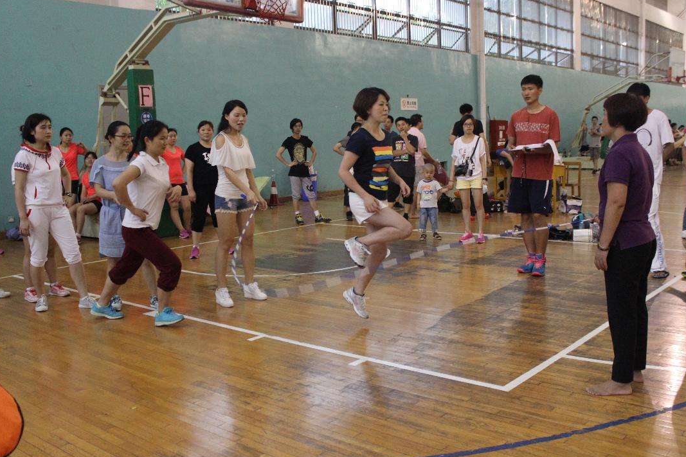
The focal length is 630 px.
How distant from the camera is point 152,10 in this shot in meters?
12.4

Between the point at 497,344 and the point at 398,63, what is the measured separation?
48.1 ft

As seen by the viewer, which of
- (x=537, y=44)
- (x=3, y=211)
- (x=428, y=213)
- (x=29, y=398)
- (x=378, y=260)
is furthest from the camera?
(x=537, y=44)

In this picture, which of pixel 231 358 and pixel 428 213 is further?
pixel 428 213

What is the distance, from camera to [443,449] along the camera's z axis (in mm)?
2902

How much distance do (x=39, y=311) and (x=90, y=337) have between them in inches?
44.1

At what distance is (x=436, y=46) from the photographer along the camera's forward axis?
762 inches

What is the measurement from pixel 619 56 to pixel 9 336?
2976 centimetres

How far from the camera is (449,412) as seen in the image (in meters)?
3.30

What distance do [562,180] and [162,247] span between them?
9.17 m

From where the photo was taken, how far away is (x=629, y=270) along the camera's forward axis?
3.29m

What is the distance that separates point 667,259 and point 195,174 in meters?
5.63

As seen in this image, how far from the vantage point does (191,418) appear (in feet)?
11.1

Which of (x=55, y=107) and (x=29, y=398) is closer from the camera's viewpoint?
(x=29, y=398)

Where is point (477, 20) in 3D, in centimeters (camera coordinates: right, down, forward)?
(433, -668, 2018)

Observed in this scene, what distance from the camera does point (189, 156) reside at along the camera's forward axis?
797 centimetres

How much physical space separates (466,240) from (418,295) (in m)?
2.85

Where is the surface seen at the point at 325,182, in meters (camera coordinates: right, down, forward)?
(-0.44, -1.18, 16.08)

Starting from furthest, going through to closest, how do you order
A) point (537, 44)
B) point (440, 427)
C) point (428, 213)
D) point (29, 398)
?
point (537, 44) → point (428, 213) → point (29, 398) → point (440, 427)

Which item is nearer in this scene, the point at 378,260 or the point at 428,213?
the point at 378,260

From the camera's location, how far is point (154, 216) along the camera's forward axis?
5.10 m

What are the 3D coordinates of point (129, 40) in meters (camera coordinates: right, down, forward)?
(-4.08, -3.60, 12.08)

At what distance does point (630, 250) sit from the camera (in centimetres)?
329
